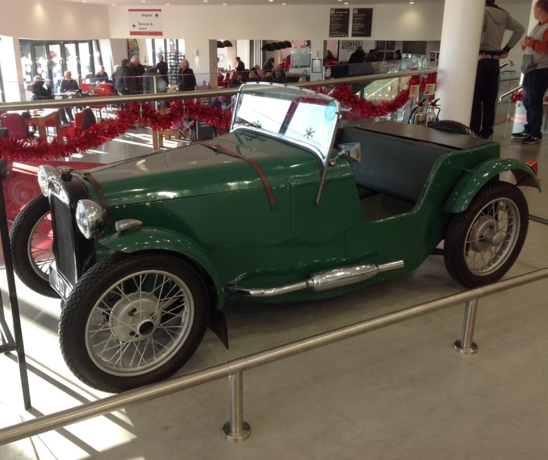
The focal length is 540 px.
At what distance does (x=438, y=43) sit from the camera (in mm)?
18766

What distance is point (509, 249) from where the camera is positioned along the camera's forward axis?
3.57m

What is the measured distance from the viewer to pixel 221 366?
1.97 metres

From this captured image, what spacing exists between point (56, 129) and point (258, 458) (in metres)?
3.51

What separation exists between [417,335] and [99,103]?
8.49 ft

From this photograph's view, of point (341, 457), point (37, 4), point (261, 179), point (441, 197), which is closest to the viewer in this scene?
point (341, 457)

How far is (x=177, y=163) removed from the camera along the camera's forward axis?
283 cm

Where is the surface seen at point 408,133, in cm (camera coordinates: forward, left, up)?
(376, -93, 67)

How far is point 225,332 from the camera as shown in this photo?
266 centimetres

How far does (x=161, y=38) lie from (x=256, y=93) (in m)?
18.6

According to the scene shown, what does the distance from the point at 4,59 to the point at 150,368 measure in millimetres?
16128

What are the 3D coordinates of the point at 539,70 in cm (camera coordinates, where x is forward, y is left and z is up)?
(741, -361, 217)

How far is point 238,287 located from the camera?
274 centimetres

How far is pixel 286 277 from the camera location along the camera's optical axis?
292 centimetres

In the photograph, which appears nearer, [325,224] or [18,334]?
[18,334]

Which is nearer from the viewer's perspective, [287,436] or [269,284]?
[287,436]

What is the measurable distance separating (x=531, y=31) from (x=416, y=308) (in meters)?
6.66

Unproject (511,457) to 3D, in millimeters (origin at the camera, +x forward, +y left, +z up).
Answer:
(2176, -950, -910)

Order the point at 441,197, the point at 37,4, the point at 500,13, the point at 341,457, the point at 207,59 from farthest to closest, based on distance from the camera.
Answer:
the point at 207,59 > the point at 37,4 > the point at 500,13 > the point at 441,197 > the point at 341,457

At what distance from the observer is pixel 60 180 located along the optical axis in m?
2.59

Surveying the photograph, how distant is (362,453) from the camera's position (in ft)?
7.18

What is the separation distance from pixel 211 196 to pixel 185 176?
0.16m

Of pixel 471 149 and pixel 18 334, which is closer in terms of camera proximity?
pixel 18 334
